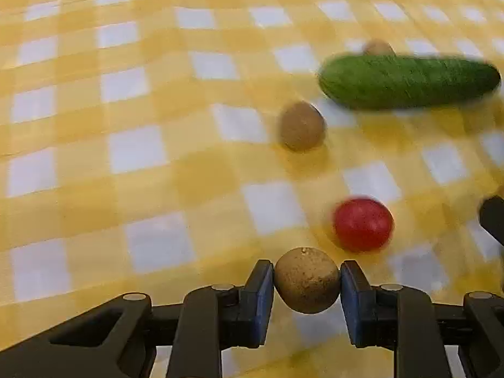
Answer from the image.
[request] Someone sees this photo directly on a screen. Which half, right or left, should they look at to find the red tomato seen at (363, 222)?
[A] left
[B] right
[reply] [B]
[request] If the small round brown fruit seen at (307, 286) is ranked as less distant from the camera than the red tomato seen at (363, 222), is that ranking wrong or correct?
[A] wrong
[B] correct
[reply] [B]
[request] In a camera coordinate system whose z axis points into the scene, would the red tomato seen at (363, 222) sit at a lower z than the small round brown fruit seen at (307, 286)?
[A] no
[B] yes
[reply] [A]
